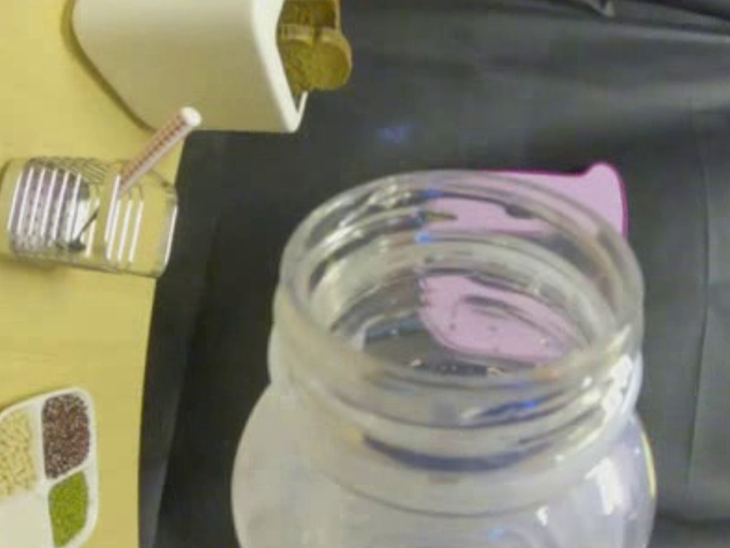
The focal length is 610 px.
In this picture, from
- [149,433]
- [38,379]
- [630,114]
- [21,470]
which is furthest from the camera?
[630,114]

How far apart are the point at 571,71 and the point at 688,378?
53.6 centimetres

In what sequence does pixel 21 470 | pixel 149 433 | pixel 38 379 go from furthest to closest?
1. pixel 149 433
2. pixel 38 379
3. pixel 21 470

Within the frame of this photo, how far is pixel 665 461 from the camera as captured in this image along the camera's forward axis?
0.689 meters

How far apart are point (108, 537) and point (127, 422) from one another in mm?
134

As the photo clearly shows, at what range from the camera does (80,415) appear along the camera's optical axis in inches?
17.57

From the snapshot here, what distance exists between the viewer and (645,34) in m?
0.838

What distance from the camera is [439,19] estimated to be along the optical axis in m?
0.851

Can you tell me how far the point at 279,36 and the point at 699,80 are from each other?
70.3 centimetres

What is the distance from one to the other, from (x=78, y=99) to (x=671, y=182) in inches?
29.32

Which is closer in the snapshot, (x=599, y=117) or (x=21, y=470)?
(x=21, y=470)

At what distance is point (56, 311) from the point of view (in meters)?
0.442

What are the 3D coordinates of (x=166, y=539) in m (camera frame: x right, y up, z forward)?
(-0.264, -0.377, 0.678)

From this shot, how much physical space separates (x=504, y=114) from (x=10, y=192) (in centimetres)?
66.4

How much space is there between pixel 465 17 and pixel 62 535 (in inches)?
35.68

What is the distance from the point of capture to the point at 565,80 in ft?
2.706

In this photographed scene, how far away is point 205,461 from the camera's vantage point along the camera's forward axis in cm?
70.6

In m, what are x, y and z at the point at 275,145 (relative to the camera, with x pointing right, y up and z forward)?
(-0.124, 0.200, 0.809)

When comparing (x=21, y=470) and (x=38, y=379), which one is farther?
(x=38, y=379)

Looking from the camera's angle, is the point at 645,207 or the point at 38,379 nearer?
the point at 38,379

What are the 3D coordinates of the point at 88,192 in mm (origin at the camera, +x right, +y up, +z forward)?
(-177, 61, 357)

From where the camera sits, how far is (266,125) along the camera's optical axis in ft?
1.741

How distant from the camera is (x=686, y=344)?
724 mm
